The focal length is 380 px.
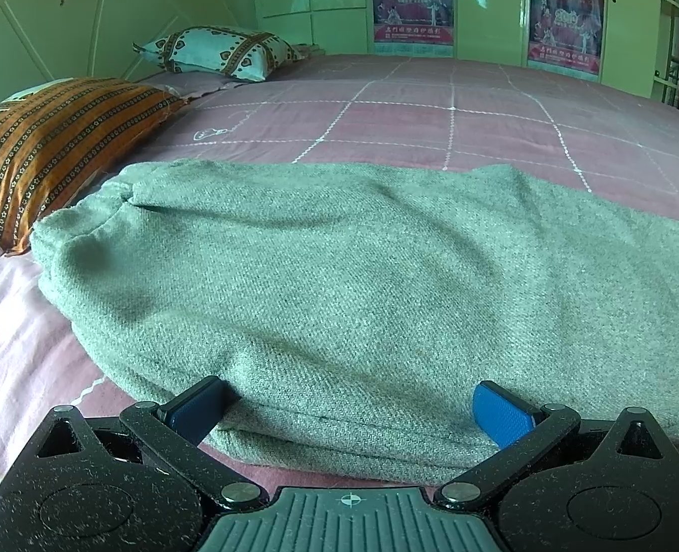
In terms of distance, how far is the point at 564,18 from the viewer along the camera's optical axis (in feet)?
3.924

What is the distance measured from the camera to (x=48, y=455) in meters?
0.062

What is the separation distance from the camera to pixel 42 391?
142 millimetres

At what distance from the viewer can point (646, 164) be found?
0.343m

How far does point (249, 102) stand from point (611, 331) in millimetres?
610

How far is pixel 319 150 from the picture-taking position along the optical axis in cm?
38.2

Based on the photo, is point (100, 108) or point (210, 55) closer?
point (100, 108)

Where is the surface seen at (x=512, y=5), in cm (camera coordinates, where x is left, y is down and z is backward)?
(-76.5, -124.2, -124.6)

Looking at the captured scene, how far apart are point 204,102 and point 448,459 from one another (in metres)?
0.706

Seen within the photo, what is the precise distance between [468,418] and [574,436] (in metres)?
0.053

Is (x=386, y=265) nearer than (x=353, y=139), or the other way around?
(x=386, y=265)

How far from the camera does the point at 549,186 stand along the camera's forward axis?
26.7cm

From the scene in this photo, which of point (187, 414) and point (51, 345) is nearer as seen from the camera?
point (187, 414)

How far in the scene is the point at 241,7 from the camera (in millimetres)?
1367

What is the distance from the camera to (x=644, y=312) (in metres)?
0.155

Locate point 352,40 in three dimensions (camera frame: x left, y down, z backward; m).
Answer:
(-0.051, -1.128, -1.549)

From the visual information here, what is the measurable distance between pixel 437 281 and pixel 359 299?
42 mm

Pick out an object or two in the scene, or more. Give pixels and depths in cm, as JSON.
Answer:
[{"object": "pink bedspread", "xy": [452, 113], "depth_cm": 46.6}, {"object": "pants", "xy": [377, 288], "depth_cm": 18.6}, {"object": "patterned pillow", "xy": [216, 50], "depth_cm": 73.1}, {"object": "orange striped pillow", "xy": [50, 148], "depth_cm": 30.8}]
